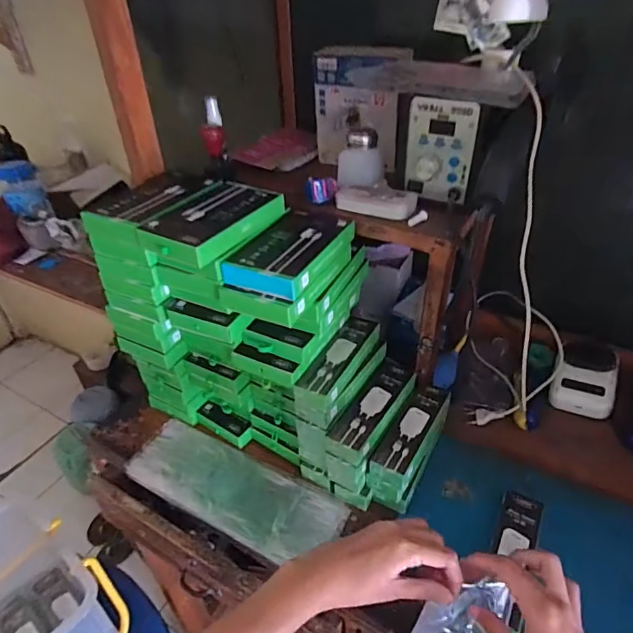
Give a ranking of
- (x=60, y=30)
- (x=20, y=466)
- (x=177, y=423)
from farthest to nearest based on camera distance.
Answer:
(x=20, y=466) > (x=60, y=30) > (x=177, y=423)

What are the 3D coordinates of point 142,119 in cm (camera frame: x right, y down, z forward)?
(-22.6, -25.6, 59.1)

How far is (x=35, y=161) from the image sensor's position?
120.5cm

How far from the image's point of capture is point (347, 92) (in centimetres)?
64.8

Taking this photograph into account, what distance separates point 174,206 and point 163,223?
0.033m

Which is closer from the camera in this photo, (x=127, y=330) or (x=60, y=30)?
(x=127, y=330)

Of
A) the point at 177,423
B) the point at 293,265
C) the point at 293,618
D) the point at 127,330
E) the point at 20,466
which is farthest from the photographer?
the point at 20,466

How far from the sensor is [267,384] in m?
0.568

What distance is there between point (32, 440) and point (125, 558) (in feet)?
1.978

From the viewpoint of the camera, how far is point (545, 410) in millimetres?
673

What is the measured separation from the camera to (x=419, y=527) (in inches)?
16.32

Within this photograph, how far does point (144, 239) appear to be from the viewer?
1.614 feet

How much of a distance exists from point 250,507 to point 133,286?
1.033 ft

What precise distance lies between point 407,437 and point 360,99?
0.467 meters

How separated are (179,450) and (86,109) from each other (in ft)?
3.373

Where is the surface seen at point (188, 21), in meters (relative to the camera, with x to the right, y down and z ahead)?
(-0.227, -0.523, 0.805)

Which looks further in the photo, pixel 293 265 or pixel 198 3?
pixel 198 3

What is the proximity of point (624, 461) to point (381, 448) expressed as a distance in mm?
323

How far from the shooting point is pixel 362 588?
36.6 cm

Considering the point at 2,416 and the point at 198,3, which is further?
the point at 2,416

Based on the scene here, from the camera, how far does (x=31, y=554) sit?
73.0cm

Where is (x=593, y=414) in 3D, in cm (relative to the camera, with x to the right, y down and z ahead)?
(39.7, 14.1, 65.3)

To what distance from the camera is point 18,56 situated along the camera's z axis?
1159 mm
